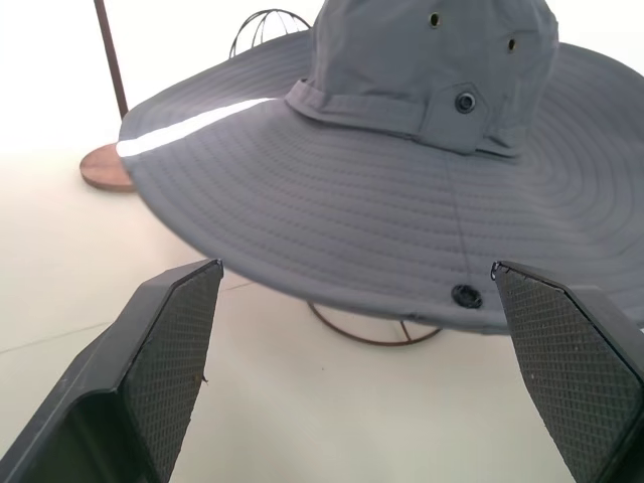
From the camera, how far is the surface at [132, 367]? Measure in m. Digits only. 0.060
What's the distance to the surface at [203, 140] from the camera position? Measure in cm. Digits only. 20.0
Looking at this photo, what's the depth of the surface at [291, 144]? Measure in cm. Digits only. 20.3
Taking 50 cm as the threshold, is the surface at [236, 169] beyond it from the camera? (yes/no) No
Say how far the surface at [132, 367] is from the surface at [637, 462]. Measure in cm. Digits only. 7.9
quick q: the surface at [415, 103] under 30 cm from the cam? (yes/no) Yes
